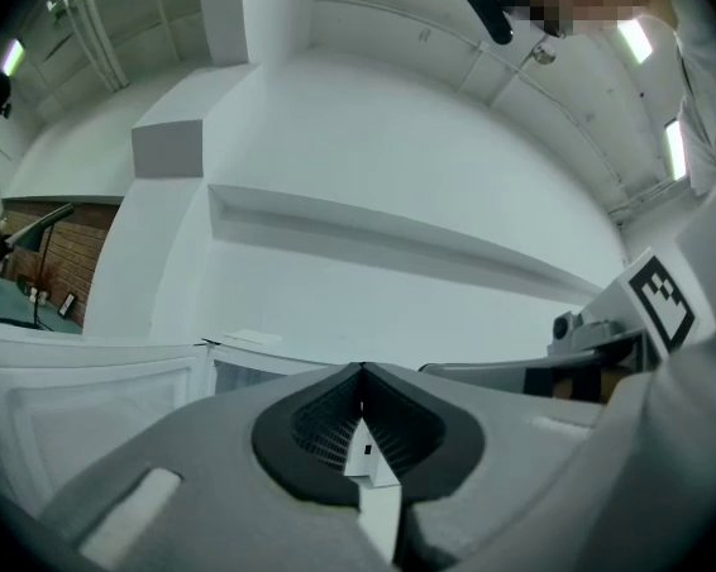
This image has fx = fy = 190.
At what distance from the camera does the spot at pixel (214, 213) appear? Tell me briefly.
The spot at pixel (214, 213) appears at a camera distance of 62.9 centimeters.

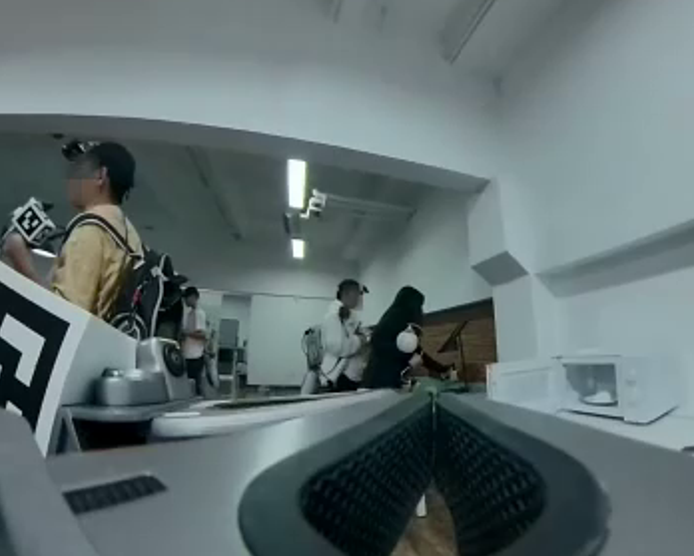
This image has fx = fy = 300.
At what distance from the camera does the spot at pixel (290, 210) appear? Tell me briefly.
The spot at pixel (290, 210) appears at a camera distance of 436.5 centimeters.

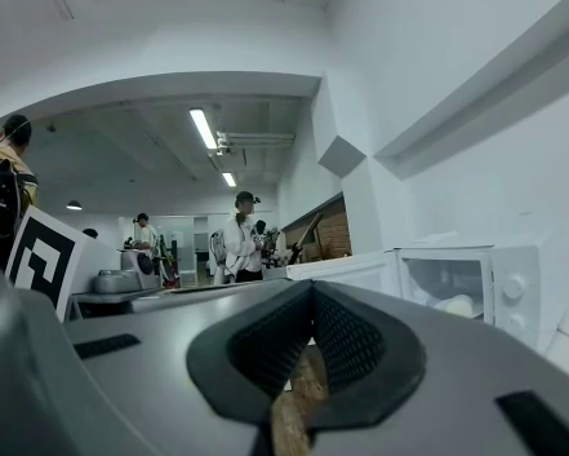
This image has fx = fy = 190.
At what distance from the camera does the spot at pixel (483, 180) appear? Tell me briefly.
The spot at pixel (483, 180) appears at a camera distance of 47.1 centimeters.

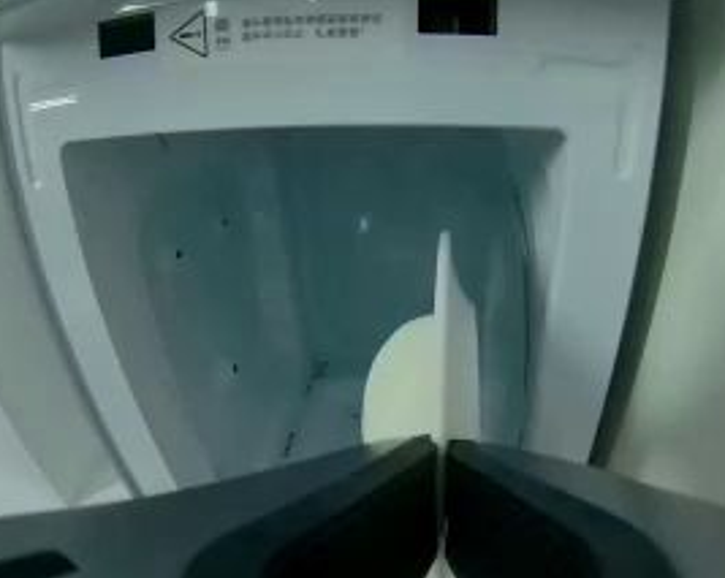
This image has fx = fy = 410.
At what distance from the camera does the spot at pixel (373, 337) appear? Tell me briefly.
The spot at pixel (373, 337) appears at a camera distance of 46.5 centimeters.

